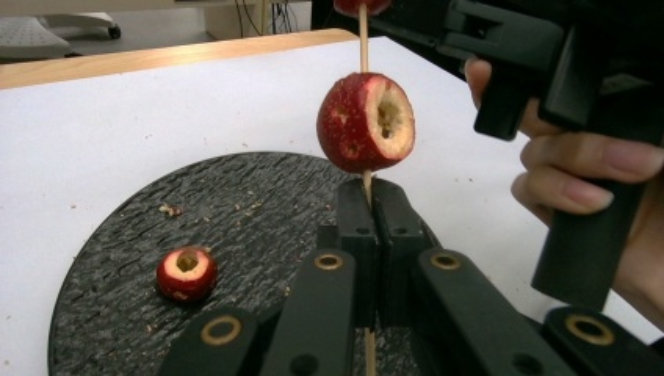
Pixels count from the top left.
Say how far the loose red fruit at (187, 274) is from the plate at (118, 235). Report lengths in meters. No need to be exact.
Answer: about 0.05 meters
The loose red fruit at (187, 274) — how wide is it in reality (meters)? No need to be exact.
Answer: about 0.03 meters
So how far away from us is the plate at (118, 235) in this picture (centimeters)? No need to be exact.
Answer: about 19 centimeters
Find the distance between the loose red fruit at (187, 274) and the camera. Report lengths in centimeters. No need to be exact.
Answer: about 17 centimeters
